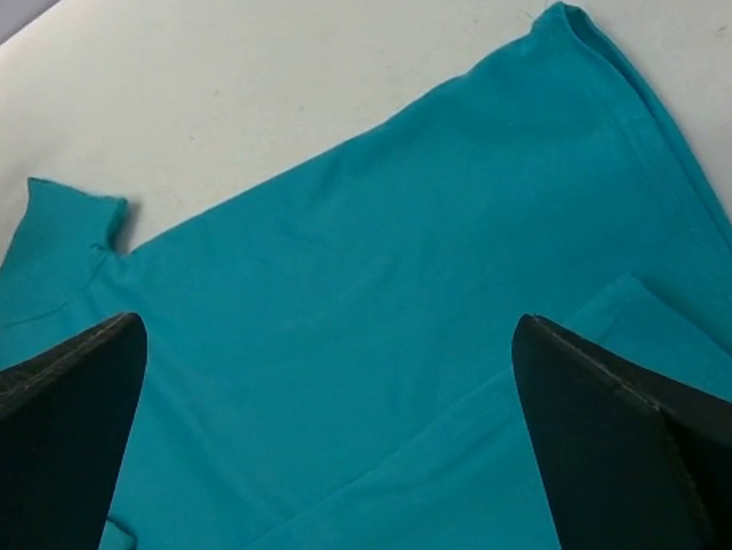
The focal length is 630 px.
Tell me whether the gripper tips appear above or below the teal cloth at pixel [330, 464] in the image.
Above.
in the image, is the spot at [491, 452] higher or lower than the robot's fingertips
Lower.
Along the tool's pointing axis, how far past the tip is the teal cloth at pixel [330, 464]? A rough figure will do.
5 centimetres.
